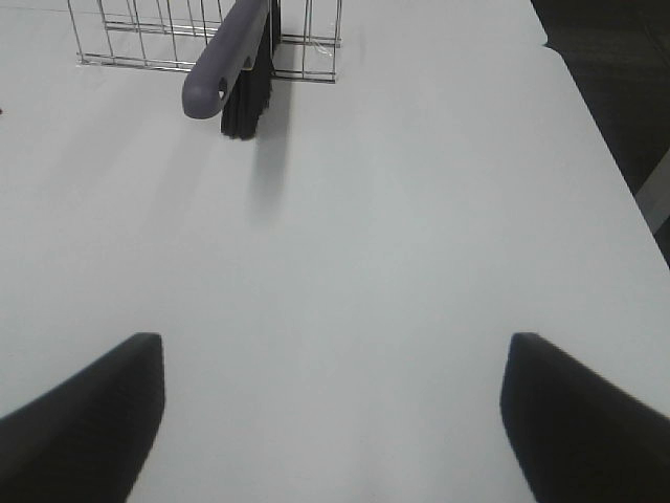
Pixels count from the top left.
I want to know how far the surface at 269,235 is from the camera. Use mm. 463 millimeters
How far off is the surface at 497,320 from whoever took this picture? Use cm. 42.0 centimeters
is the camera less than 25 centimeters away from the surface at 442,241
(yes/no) No
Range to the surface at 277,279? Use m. 0.433 meters
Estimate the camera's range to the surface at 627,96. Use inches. 70.2 inches
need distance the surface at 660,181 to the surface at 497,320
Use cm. 79.4 centimeters
